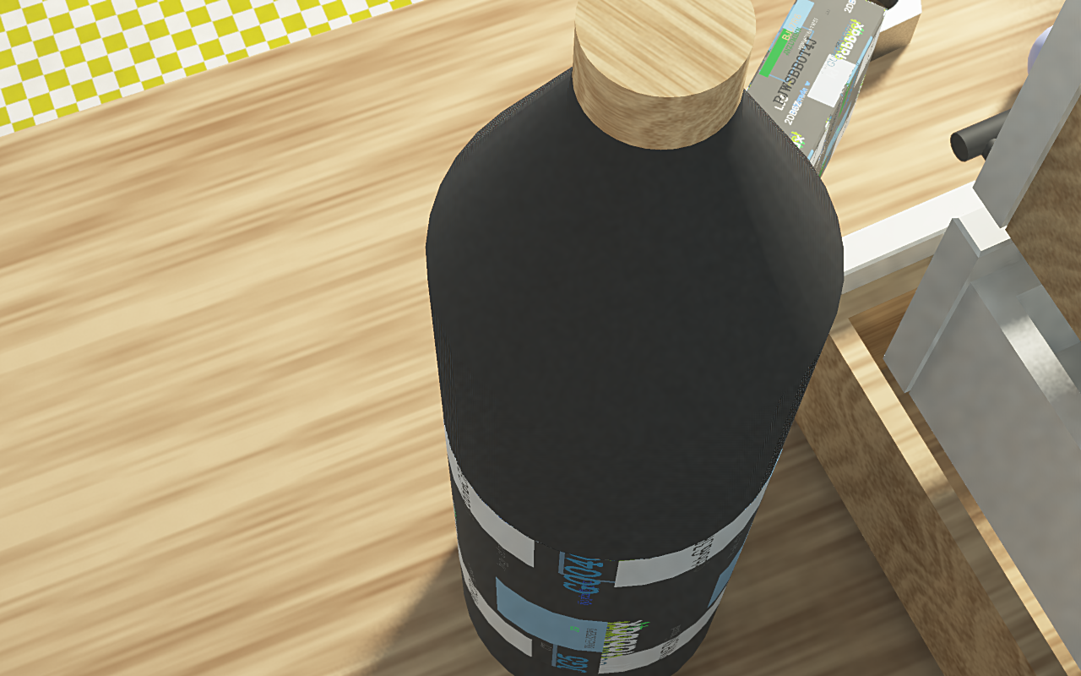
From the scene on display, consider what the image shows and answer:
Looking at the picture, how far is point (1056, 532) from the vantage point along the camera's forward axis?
404mm

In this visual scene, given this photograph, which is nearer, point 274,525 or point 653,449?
point 653,449

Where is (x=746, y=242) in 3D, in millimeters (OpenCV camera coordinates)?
(38, -18, 296)

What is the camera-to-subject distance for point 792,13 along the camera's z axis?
0.555 meters

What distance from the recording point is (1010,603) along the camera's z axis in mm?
460

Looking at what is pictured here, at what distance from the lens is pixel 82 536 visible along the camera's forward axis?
549 mm

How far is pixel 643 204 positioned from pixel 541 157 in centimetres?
2.3

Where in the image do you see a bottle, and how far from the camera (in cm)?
(623, 337), 30.1 cm

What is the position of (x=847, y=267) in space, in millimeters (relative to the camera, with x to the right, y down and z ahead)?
(94, -22, 488)

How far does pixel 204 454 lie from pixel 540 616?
0.169m

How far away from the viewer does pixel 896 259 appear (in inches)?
19.56

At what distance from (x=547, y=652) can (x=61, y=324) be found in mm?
229

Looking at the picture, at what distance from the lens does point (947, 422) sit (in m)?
0.440

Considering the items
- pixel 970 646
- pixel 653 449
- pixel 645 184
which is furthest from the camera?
pixel 970 646

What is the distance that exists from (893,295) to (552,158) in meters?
0.239

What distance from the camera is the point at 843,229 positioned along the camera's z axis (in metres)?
0.604

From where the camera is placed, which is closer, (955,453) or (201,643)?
(955,453)

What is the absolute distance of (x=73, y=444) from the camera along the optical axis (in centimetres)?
56.3
